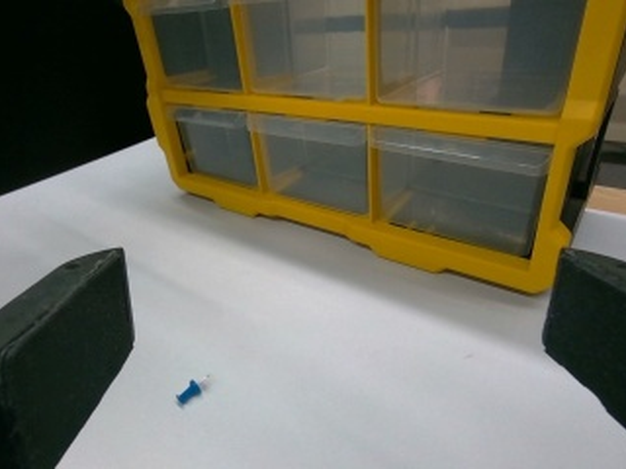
The camera is separated from the blue pushpin located at (190, 389) by 24.2 cm.
The camera is separated from the point at (255, 47) by 33.8 cm.
The camera is separated from the point at (572, 380) by 22.8 cm.
The camera is separated from the point at (550, 213) by 25.2 cm.
The camera is separated from the point at (595, 43) by 20.5 cm.
The camera is separated from the point at (540, 108) by 23.6 cm.
Of the point at (574, 174) and the point at (310, 110), nearest the camera position is the point at (574, 174).
